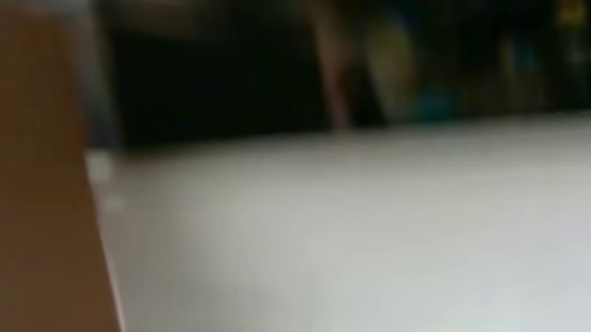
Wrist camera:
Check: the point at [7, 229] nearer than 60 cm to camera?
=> no
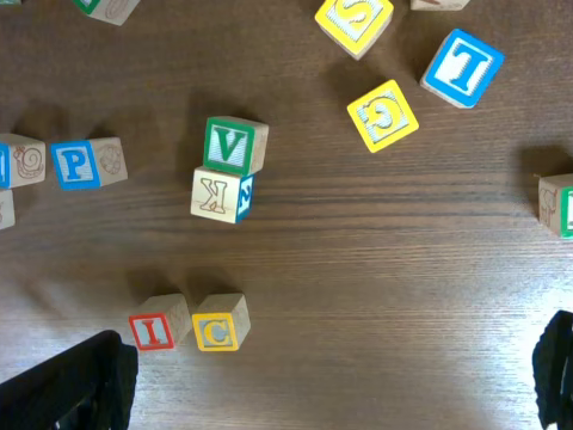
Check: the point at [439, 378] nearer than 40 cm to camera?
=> yes
